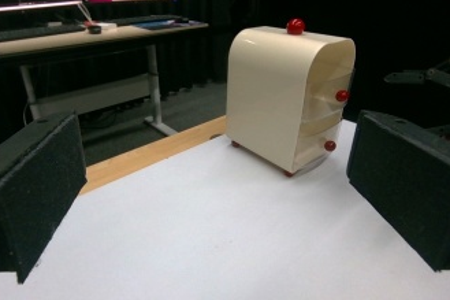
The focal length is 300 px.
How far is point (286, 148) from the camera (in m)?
0.456
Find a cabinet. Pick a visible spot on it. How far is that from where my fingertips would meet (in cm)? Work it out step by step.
Where the fingertips would meet: pixel (222, 152), depth ≈ 11.2 cm
Cabinet: pixel (289, 95), depth ≈ 42.4 cm
Forward = object depth - fingertip depth = 42.4 - 11.2 = 31.2 cm
Right of the fingertips ≈ 12.5 cm
Down from the fingertips ≈ -6.4 cm
Straight-line distance = √(forward² + right² + down²) = √(31.2² + 12.5² + (-6.4)²) = 34.2 cm
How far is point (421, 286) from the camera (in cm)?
30.8
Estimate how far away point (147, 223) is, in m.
0.394
